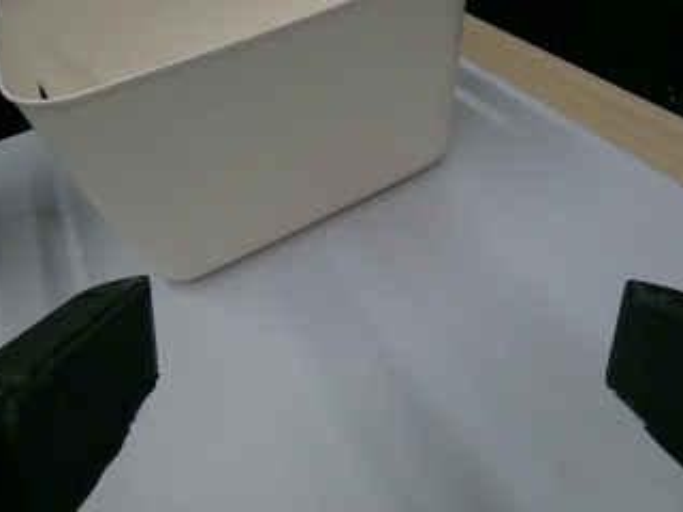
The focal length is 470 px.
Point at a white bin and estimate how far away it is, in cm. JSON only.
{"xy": [233, 114], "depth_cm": 23.4}
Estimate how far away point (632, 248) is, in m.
0.290
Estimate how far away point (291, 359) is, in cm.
27.0
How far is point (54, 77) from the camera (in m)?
0.316
